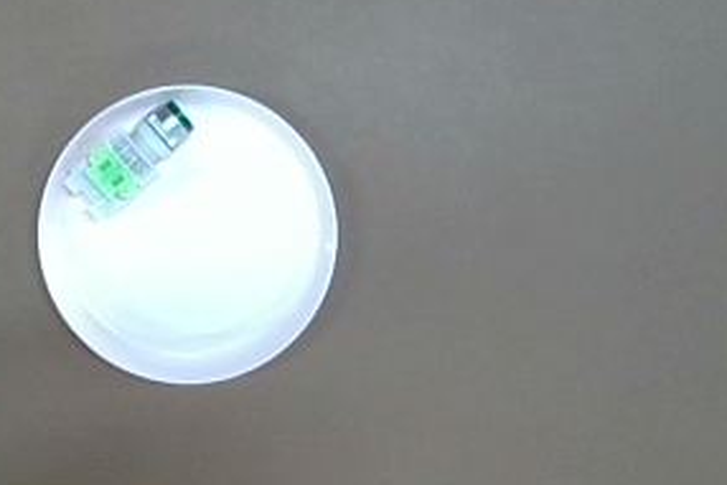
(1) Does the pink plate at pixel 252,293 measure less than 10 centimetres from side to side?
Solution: No.
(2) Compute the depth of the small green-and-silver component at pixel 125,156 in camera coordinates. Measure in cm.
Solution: About 59.1 centimetres.
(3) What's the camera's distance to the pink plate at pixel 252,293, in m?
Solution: Its depth is about 0.623 metres.
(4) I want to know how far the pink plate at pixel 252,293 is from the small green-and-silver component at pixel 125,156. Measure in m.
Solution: I'd say 0.117 metres.
